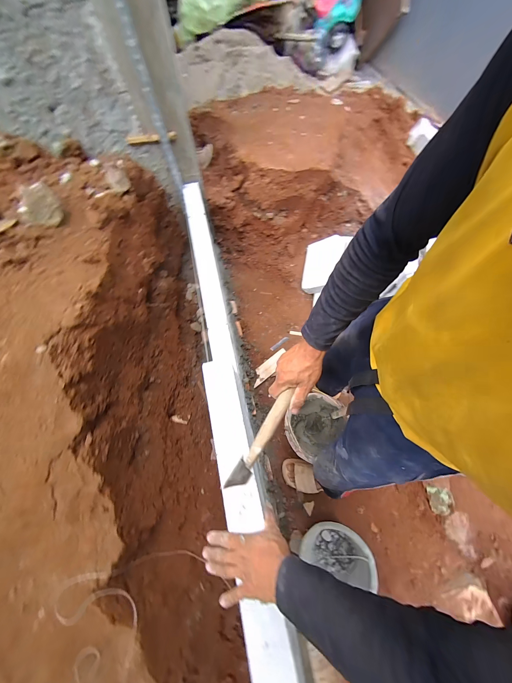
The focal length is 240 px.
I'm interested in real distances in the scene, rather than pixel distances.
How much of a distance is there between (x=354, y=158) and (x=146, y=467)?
83.58 inches

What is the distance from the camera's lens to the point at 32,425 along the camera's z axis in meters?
0.633

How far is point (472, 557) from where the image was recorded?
3.493ft

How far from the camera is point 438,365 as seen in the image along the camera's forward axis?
25.4 cm

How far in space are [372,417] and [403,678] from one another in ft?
1.122

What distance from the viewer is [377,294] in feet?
1.287

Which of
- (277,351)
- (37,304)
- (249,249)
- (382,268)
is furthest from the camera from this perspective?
(249,249)

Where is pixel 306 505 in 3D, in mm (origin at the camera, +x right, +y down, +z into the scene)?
(226, 728, 1059)

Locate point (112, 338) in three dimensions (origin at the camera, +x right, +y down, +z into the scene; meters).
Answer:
(-0.452, -0.010, 0.750)

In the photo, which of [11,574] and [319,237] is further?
[319,237]

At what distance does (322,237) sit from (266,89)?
1.476m

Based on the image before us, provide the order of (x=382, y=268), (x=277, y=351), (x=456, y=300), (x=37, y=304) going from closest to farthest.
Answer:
1. (x=456, y=300)
2. (x=382, y=268)
3. (x=37, y=304)
4. (x=277, y=351)

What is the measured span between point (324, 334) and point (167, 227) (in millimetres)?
1233

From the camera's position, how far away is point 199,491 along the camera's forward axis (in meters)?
1.029

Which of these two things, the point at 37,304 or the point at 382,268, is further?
the point at 37,304

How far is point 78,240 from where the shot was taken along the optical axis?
2.654ft

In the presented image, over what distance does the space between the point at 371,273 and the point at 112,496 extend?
865 millimetres

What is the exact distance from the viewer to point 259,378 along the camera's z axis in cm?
130.5

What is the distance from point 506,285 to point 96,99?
1.340m

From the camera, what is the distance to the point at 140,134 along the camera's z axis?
0.989 metres

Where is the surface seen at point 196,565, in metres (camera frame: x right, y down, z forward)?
(-0.230, 0.867, 0.924)

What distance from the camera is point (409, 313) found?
28.3 cm

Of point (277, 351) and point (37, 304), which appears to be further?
point (277, 351)
